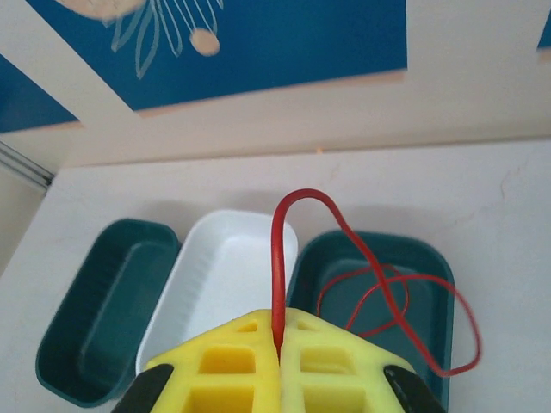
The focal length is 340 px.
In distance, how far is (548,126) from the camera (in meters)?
0.42

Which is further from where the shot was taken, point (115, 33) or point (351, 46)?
point (115, 33)

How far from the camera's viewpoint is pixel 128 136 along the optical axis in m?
0.61

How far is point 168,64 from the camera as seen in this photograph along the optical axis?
445 mm

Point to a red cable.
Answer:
(277, 258)

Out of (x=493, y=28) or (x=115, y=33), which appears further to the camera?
(x=115, y=33)

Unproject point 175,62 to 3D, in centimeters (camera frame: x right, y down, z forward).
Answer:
(-12.9, -18.9, 44.0)

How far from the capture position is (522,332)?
341 mm

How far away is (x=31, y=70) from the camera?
0.50 m

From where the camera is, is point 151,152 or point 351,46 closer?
point 351,46

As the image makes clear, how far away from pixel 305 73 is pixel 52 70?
14.69 inches

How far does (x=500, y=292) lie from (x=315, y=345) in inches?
15.01

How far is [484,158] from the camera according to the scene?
44.0 cm

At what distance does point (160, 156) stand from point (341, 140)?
1.141ft

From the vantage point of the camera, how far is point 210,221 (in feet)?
1.56

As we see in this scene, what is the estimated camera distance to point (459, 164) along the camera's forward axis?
449 mm

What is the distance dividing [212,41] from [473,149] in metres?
0.37

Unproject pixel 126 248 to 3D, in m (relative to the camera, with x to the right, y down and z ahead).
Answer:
(-0.245, 0.070, 0.562)
